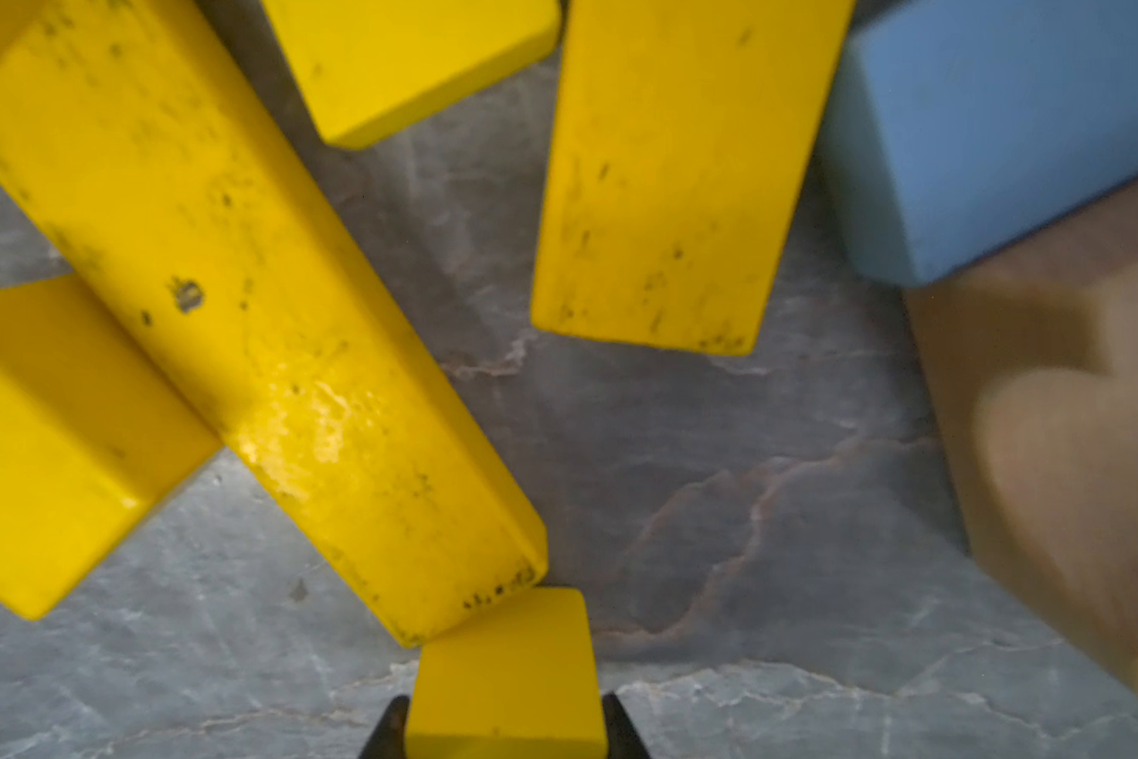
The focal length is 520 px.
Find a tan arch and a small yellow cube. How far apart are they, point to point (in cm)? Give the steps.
Tan arch: at (1101, 433), depth ~ 7.4 cm
Small yellow cube: at (502, 658), depth ~ 8.9 cm
Gap in the image plane ~ 9.3 cm
Depth gap = 8.9 - 7.4 = 1.5 cm
Straight-line distance = sqrt(gap in the image plane**2 + depth gap**2) = sqrt(9.3**2 + 1.5**2) = 9.4 cm
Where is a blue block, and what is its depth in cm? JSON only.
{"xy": [1035, 105], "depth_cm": 5.7}
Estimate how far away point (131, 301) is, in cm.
6.8
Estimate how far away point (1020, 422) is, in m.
0.074
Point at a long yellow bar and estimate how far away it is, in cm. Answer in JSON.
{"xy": [247, 306], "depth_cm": 6.8}
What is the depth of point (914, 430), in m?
0.087
